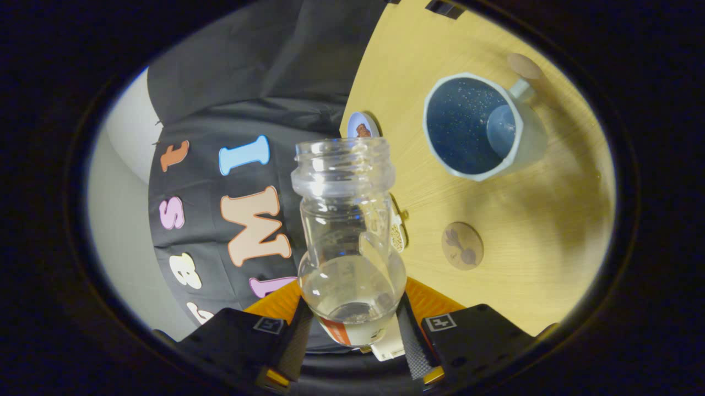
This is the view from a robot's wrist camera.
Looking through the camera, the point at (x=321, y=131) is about 867 mm away.
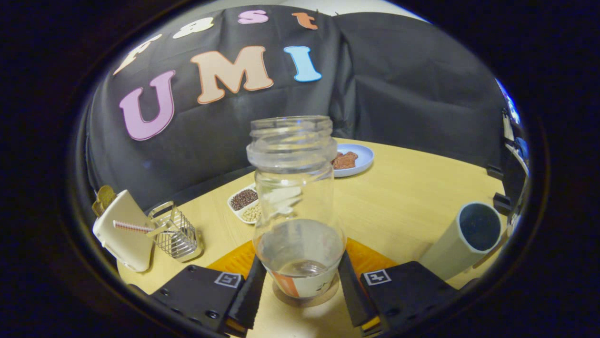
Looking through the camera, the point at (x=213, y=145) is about 533 mm away.
